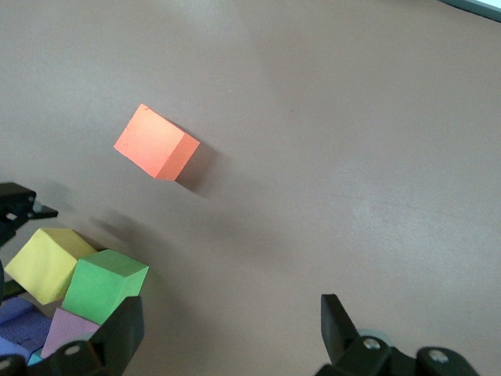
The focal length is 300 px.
> The pink block @ x=68, y=327 stays where it is. Does the orange block @ x=160, y=148 need to be moved left or right to reach it?
Left
> From this view, does the orange block @ x=160, y=148 appear wider than 10 cm? Reply YES or NO.
NO
> The lime-yellow block @ x=44, y=264 stays put; if you carried the orange block @ x=160, y=148 there, would you move it right or left across the image?
Left
> the spot where the orange block @ x=160, y=148 is: what camera-relative move (left/right, up/down, forward/back) gets the green block @ x=106, y=276 there? Report lengths in cm.
6 cm right, 14 cm up, 0 cm back
